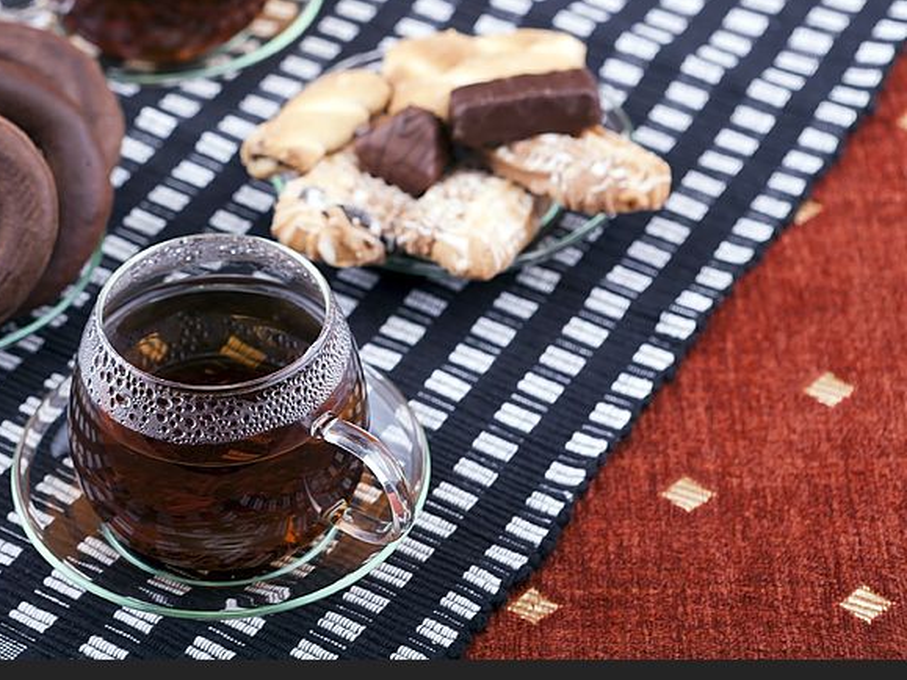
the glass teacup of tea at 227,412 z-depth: 35.0 in
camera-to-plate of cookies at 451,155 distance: 41.2 in
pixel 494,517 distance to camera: 38.2 in
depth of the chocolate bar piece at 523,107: 40.7 in
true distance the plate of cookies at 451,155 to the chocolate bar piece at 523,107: 1.3 in
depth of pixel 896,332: 40.8 in
